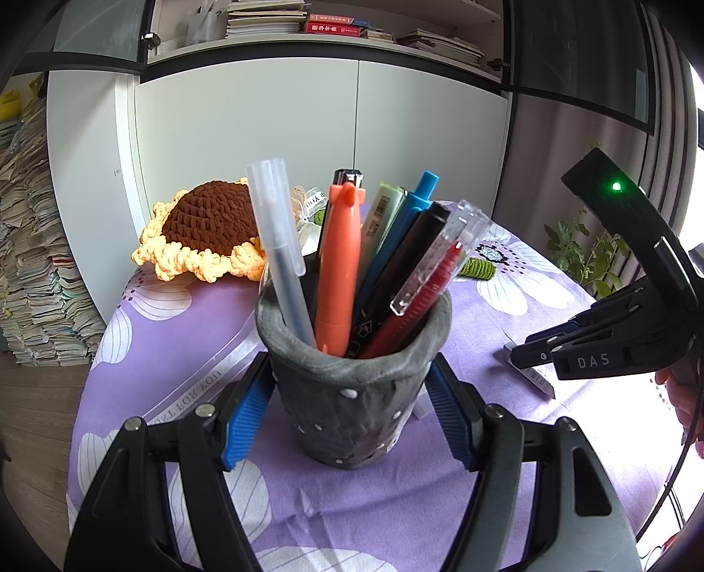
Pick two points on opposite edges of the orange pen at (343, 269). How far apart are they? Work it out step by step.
Physical span ~ 1.3 cm
Edges: (320, 267), (357, 271)
Span in pixels = sqrt((357 - 320)**2 + (271 - 267)**2) = 37 px
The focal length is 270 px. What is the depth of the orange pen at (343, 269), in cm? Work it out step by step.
Depth = focal length * physical span / span in pixels = 270 * 1.3 / 37 = 9.5 cm
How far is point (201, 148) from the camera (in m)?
0.465
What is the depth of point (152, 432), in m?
0.061
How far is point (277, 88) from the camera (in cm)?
44.6
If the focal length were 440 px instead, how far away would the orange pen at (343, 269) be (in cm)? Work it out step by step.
Depth = focal length * physical span / span in pixels = 440 * 1.3 / 37 = 15.5 cm
